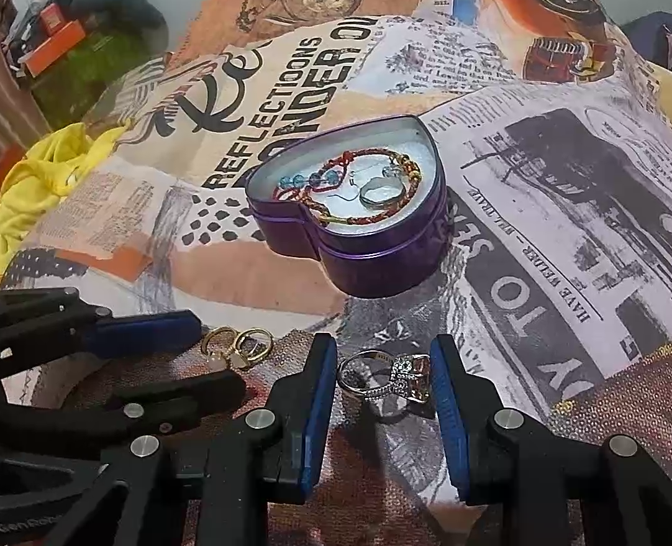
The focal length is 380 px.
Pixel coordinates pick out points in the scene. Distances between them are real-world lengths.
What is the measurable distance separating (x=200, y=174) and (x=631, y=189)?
11.17 inches

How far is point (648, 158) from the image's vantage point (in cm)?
16.9

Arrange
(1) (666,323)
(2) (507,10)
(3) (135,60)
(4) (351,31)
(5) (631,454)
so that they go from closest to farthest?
(5) (631,454), (1) (666,323), (4) (351,31), (2) (507,10), (3) (135,60)

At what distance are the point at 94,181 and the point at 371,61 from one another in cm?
25.4

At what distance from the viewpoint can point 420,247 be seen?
0.150m

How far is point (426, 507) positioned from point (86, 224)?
0.252 meters

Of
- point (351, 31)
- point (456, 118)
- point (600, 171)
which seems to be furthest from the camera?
point (351, 31)

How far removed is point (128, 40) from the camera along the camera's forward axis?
1313mm

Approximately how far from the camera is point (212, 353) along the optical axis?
0.168 metres

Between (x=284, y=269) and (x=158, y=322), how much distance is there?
0.067 metres

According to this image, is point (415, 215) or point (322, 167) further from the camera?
point (322, 167)

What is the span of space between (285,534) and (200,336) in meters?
0.098

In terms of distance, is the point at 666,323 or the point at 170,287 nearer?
the point at 666,323

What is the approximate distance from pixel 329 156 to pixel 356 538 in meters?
0.182

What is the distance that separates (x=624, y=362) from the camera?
0.356 ft

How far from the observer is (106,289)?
0.185 metres

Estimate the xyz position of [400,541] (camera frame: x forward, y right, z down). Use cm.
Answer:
(10.1, 1.8, 8.7)

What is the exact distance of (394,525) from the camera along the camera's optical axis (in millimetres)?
105

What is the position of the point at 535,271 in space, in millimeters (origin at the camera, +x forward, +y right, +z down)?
(145, 83, 0)

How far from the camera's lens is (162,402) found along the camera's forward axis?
12.2 centimetres

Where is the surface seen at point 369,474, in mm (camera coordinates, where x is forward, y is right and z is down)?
(120, 10, 70)

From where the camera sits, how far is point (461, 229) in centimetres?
17.5

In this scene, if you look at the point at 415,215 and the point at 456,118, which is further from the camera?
the point at 456,118
